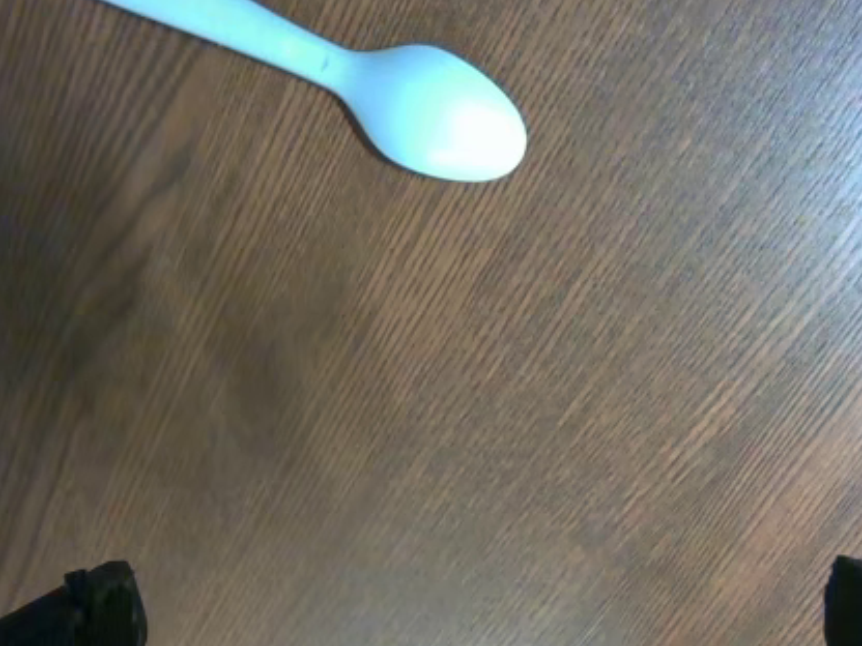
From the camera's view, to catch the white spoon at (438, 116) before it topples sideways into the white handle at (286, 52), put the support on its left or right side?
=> left
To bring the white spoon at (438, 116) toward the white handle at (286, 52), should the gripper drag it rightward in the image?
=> no
